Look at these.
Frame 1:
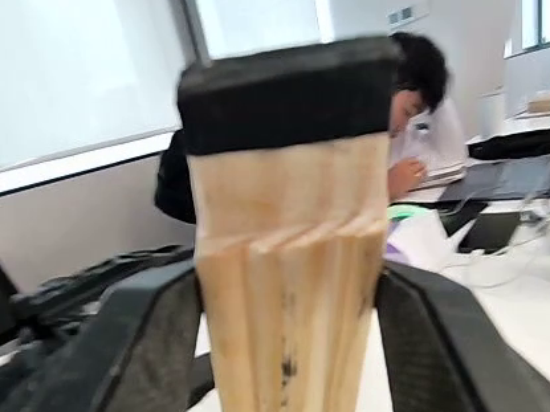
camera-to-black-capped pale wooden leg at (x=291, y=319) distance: 9.0 centimetres.
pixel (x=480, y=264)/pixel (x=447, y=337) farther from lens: Pixel (x=480, y=264).
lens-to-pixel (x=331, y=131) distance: 8.3 centimetres.
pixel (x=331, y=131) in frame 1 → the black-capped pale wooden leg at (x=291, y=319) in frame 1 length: 4.2 centimetres.
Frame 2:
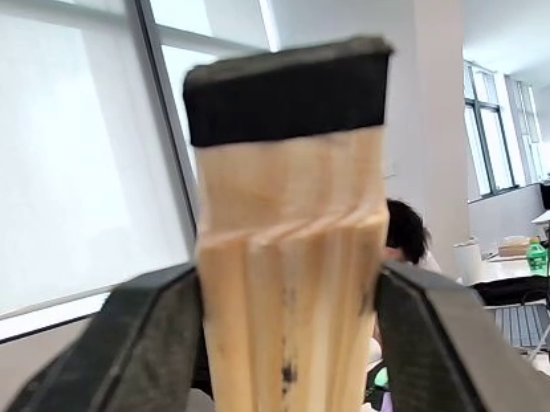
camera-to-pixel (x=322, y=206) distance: 8.8 centimetres.
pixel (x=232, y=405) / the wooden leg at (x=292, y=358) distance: 2.2 centimetres.
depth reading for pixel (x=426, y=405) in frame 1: 6.5 centimetres.
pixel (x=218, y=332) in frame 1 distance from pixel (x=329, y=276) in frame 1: 3.0 centimetres.
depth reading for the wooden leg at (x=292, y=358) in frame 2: 9.4 centimetres.
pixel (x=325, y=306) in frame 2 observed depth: 9.2 centimetres.
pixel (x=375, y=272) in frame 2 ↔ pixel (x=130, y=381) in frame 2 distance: 5.7 centimetres.
